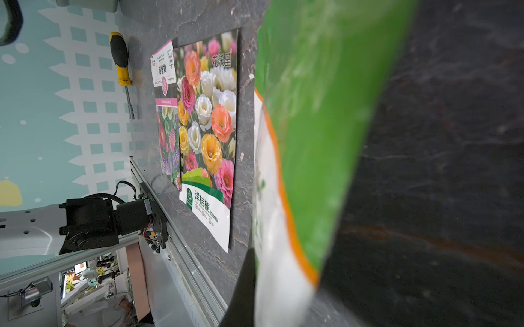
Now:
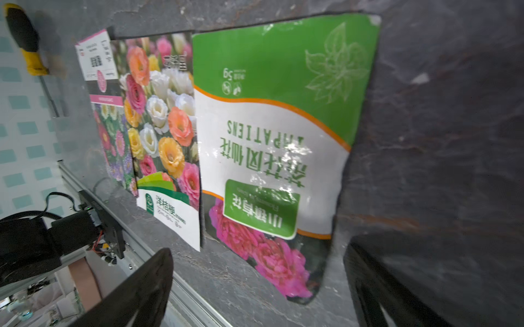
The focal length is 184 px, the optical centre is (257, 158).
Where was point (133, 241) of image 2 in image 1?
[174, 233]
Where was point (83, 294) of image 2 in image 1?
[132, 275]
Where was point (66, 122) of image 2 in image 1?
[139, 123]
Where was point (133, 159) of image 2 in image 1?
[181, 154]
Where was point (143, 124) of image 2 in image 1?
[191, 122]
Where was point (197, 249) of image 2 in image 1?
[226, 251]
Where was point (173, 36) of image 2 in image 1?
[222, 35]
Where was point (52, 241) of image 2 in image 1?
[115, 221]
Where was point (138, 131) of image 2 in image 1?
[187, 129]
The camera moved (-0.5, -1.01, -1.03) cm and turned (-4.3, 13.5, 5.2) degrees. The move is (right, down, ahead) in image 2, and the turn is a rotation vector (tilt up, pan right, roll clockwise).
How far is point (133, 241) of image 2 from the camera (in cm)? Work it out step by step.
Match in image 1: (174, 233)
Lens distortion: small, but non-square pixels can throw off triangulation
Depth ≈ 29.9 cm
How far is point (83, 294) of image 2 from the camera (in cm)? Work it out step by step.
Match in image 1: (132, 275)
Lens distortion: small, but non-square pixels can throw off triangulation
Depth ≈ 58.9 cm
